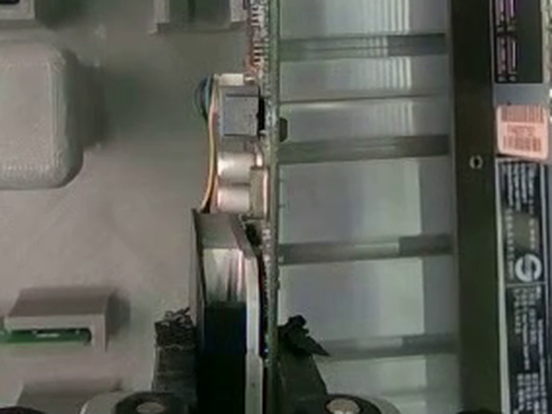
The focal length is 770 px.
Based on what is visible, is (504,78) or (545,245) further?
(545,245)

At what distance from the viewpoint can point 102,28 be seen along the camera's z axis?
27.9 centimetres

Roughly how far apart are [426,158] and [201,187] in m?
0.090

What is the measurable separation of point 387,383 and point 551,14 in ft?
0.518

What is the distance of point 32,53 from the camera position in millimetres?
145

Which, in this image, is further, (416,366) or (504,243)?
(416,366)

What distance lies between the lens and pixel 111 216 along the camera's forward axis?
292 millimetres

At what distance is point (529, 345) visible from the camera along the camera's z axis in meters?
0.308

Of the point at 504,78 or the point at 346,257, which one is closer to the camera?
the point at 504,78

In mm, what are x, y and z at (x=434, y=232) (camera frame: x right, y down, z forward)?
(62, 9, 315)

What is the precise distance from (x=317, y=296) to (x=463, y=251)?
59 millimetres

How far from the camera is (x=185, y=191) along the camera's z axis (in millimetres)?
294

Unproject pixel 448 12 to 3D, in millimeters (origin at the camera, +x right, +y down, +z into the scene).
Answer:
(65, -74, 289)

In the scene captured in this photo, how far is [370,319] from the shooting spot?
0.318 meters

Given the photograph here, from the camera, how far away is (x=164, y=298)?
0.299 m

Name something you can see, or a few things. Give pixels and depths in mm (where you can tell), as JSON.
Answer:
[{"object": "grey holder", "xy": [142, 144], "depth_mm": 289}, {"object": "edge-on gpu", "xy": [228, 298]}]

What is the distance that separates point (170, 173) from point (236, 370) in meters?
0.165

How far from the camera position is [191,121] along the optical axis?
290mm
